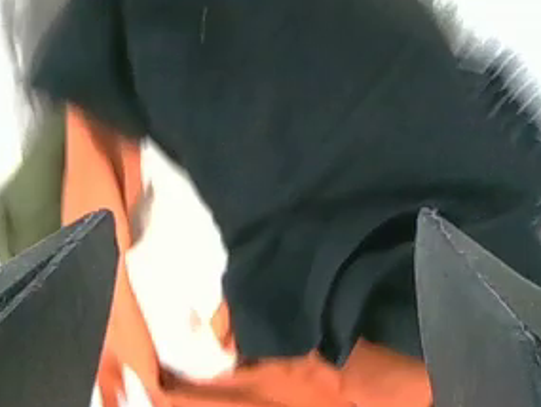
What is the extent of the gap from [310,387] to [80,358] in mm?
193

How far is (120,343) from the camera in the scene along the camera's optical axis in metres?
0.32

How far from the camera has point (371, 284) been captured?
0.25 m

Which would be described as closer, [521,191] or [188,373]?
[521,191]

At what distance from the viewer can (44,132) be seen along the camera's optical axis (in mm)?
323

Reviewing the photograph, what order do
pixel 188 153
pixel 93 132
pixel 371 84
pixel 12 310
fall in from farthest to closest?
1. pixel 93 132
2. pixel 188 153
3. pixel 371 84
4. pixel 12 310

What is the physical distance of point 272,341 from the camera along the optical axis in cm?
27.2

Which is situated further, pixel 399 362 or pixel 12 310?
pixel 399 362

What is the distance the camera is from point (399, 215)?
247mm

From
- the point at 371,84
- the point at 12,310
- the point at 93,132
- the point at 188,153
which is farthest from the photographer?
the point at 93,132

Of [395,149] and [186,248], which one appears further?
[186,248]

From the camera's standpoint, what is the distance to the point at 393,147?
247 mm

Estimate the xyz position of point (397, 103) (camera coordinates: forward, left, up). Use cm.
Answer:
(24.6, -4.2, 3.3)

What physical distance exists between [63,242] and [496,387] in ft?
0.24

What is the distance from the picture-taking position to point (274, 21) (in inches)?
9.80

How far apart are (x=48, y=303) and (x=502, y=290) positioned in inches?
2.53

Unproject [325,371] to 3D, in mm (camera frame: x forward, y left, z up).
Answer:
(304, -22, -67)

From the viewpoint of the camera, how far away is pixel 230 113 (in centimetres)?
26.0

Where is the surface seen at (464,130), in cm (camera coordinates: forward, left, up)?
(24.6, -6.5, 2.4)

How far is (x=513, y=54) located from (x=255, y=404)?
20.2cm

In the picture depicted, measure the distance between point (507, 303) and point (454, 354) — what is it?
1.9 cm

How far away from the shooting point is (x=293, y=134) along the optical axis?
0.834ft

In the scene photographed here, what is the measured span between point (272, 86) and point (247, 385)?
131 mm
